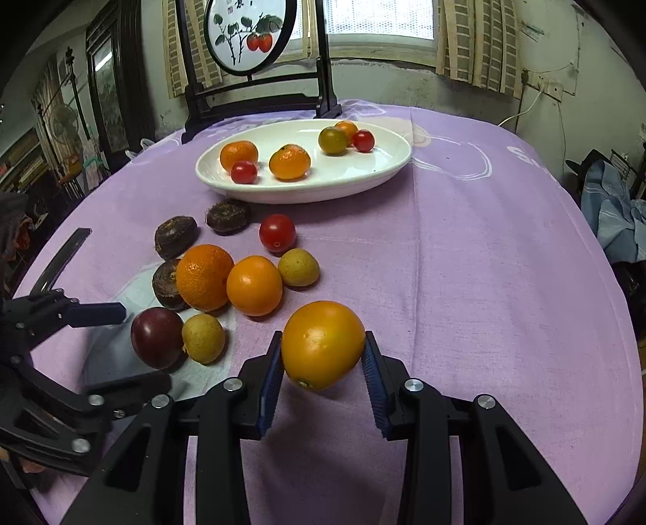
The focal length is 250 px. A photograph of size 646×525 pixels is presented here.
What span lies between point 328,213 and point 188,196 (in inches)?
7.42

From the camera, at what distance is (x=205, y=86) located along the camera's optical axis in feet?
2.815

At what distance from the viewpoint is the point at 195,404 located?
7.0 centimetres

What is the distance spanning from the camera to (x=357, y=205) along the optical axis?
230 millimetres

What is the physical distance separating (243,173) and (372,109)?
0.385 m

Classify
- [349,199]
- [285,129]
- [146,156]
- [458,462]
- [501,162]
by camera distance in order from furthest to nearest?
1. [146,156]
2. [285,129]
3. [501,162]
4. [349,199]
5. [458,462]

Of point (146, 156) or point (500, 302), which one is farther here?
point (146, 156)

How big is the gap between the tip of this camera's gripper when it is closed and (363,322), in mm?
33

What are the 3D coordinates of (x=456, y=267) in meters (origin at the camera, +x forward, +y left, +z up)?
(0.169, -0.099, 0.006)

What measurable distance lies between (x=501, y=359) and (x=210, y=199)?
313 millimetres

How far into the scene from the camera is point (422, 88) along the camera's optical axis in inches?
29.64

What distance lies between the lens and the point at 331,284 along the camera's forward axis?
171 millimetres

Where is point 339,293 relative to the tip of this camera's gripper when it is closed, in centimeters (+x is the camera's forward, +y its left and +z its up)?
(3.7, -0.9, 2.4)

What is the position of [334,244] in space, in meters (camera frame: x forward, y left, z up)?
(0.198, -0.008, 0.024)

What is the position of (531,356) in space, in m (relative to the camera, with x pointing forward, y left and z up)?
(0.114, -0.135, -0.053)

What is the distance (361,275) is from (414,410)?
0.380 feet

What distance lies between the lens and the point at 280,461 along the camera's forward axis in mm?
98

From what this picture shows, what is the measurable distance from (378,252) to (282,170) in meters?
0.132

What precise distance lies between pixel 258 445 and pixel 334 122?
0.410 m

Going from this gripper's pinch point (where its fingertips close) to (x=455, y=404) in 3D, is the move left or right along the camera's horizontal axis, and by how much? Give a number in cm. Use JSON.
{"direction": "right", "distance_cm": 4.5}

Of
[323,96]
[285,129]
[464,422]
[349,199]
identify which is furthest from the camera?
[323,96]

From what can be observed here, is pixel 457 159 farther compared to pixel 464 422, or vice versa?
pixel 457 159

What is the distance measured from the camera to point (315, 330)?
0.320 feet

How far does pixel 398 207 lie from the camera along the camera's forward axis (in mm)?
222

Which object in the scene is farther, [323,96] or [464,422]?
[323,96]

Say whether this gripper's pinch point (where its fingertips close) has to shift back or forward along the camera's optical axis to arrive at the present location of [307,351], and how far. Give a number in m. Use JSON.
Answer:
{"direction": "back", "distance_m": 0.035}

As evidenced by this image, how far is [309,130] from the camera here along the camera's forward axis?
13.67 inches
